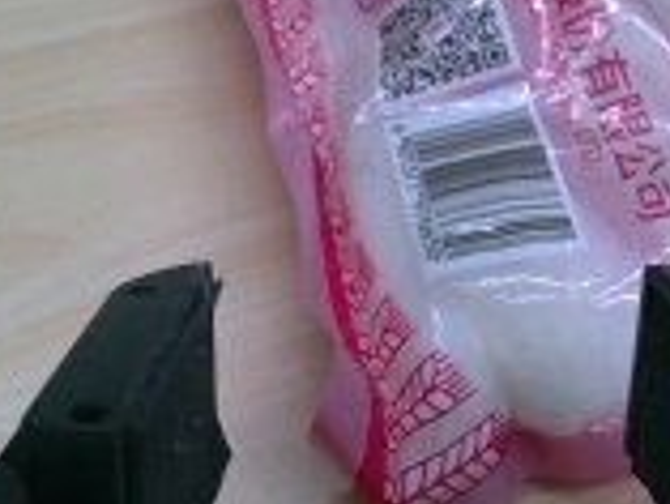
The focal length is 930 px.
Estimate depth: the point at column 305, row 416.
15 cm
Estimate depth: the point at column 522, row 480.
14 cm
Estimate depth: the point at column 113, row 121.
19 cm
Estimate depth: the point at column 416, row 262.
14 cm
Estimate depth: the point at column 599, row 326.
13 cm
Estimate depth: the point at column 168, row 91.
20 cm
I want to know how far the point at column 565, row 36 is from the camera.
16 cm
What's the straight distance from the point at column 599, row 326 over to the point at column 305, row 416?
5 cm
